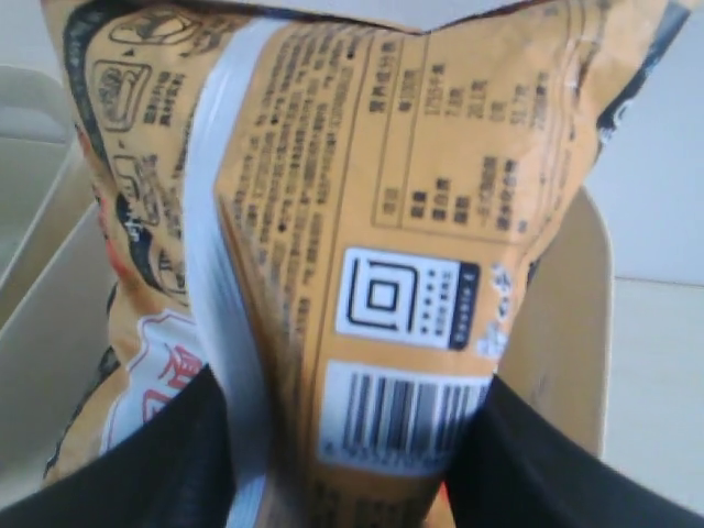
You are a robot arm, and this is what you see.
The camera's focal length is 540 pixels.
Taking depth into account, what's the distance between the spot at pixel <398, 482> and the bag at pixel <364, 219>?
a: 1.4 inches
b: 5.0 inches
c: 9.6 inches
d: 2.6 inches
a
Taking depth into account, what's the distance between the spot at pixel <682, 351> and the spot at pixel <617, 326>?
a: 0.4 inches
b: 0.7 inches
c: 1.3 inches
c
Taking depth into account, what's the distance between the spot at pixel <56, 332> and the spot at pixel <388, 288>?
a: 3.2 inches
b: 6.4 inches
b
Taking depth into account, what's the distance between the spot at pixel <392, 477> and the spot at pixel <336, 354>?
0.7 inches
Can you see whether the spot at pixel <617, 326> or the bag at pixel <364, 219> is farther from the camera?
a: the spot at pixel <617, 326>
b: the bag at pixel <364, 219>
a
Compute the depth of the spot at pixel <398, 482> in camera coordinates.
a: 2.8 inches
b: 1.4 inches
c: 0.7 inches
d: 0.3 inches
a
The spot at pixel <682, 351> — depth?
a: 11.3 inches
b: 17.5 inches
a
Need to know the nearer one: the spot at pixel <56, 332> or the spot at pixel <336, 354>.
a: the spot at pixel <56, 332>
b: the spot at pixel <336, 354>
b
